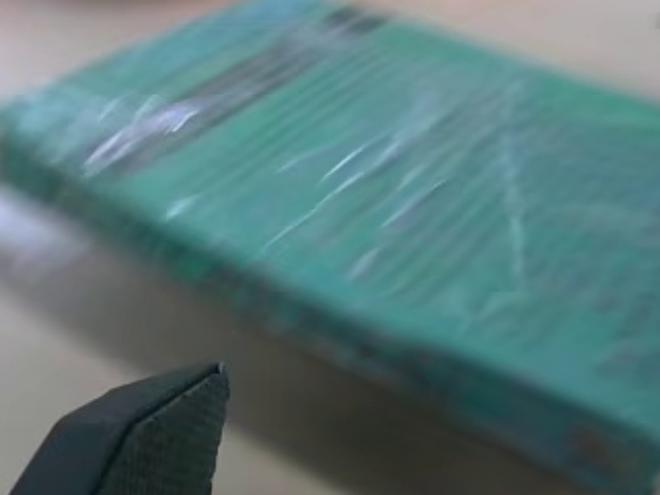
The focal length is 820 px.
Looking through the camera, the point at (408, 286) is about 20.5 centimeters away.
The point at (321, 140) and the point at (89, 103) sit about 7.6 centimeters from each other.
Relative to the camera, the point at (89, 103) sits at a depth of 27.5 centimeters.
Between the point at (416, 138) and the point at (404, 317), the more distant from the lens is the point at (416, 138).
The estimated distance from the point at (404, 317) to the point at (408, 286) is 1.2 centimeters.
